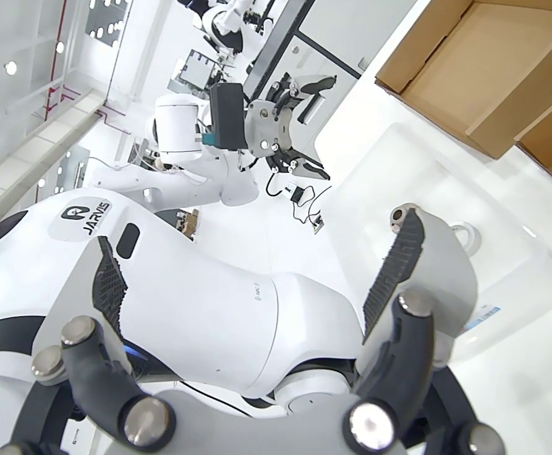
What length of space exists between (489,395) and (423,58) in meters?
0.581

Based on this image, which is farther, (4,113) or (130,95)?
(130,95)

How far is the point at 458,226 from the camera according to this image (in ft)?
1.320

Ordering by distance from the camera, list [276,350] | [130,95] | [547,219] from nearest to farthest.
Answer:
[547,219], [276,350], [130,95]

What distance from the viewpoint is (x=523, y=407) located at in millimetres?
279

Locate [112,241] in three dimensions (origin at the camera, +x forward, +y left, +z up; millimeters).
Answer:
(386, 222, -19)

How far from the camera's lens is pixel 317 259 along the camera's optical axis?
1.795m

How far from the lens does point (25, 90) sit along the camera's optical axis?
4.922 metres

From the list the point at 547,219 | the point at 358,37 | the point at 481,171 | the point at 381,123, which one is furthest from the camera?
the point at 358,37

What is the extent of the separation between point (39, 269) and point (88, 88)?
7599mm

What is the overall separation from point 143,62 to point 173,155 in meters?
7.018

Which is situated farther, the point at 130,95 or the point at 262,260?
the point at 130,95

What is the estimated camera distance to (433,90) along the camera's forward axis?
21.20 inches

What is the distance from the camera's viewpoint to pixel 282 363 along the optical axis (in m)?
0.475

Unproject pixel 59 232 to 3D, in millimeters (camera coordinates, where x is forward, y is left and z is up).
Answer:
(361, 278, -7)

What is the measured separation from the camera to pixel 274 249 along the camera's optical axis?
2.413m

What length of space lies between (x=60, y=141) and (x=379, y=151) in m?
6.464

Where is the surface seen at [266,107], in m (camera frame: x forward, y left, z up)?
(0.374, 0.017, 0.152)

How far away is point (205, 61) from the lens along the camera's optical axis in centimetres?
565.3

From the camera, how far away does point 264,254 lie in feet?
8.314

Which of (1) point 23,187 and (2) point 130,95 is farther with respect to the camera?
(2) point 130,95

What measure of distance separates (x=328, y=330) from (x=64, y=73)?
7.656 m

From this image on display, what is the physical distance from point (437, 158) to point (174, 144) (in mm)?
412
